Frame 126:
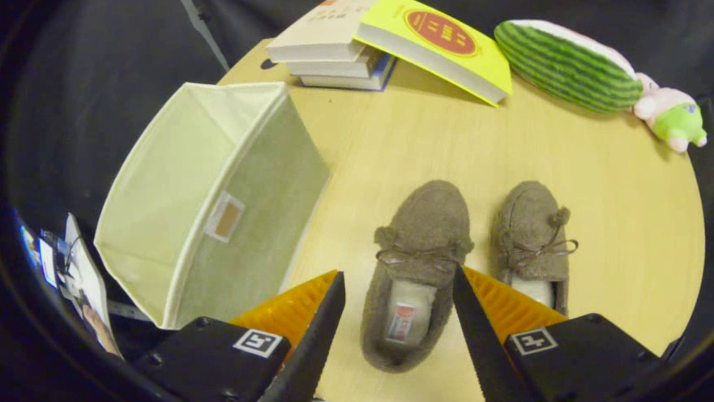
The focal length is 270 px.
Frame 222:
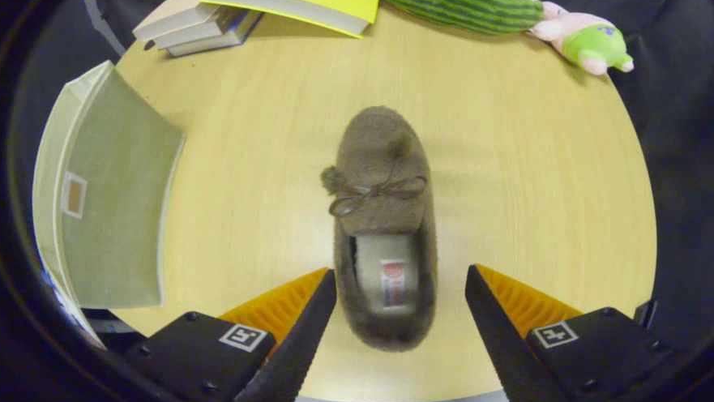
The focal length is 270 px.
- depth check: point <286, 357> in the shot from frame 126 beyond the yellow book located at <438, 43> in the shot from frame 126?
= no
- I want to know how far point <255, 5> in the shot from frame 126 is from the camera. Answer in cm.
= 54.9
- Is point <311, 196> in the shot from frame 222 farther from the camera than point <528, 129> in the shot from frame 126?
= no
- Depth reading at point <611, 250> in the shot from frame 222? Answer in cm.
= 24.4
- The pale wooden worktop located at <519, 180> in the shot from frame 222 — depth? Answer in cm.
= 27.5
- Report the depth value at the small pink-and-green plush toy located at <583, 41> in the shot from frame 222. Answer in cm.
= 21.7
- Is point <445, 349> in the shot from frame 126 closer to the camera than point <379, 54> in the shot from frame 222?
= yes
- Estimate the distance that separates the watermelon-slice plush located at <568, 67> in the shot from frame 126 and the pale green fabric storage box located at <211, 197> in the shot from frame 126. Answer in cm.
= 50.5
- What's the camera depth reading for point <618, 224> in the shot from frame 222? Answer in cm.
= 25.0
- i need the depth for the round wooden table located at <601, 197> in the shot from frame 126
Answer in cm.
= 26.5
